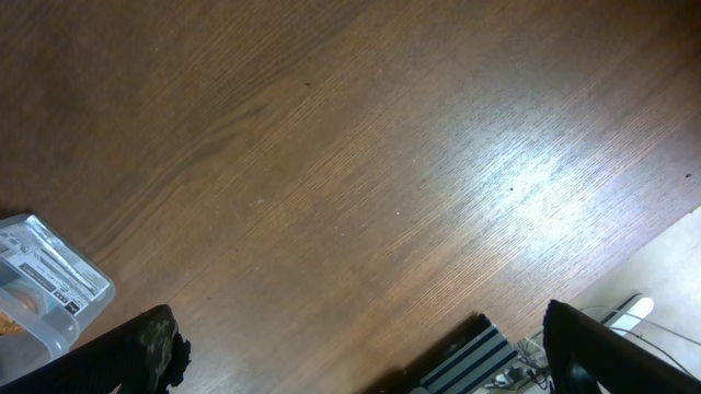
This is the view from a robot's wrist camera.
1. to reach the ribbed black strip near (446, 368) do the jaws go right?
Yes.
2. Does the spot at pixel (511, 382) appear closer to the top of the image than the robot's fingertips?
No.
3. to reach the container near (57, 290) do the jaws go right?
No.
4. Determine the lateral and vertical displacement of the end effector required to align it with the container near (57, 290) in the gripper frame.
24.0 centimeters to the left, then 12.0 centimeters down.
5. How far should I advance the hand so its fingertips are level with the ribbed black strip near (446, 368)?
20.8 centimeters.
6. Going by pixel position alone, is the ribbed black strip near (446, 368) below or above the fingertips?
Below.
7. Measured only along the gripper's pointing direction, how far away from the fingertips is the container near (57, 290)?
15.8 centimeters.
